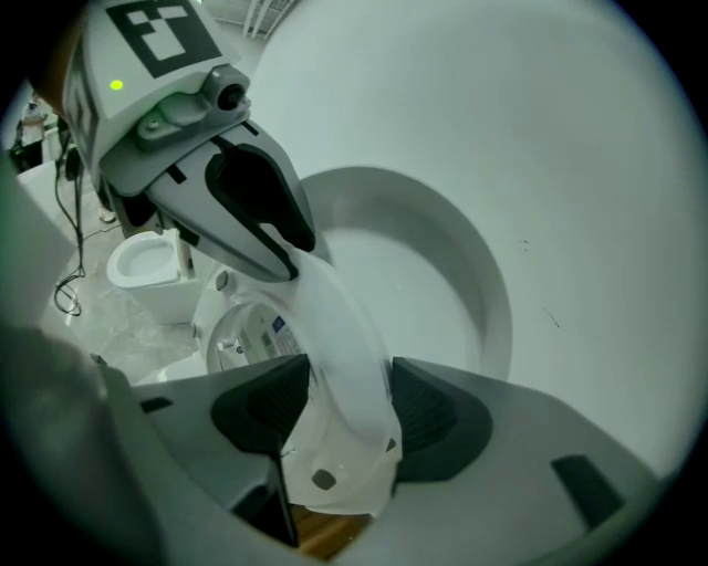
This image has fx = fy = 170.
Operator: Give the depth of the surface at [490, 356] relative to the camera. Tell me briefly.
Robot: 8.3 cm from the camera.
Operator: The raised white toilet seat located at [339, 314] — depth? Answer in a sentence.
Robot: That's 10.1 cm.
Operator: what depth is the surface at [388, 149] at
Tell me briefly.
Robot: 16.2 cm.
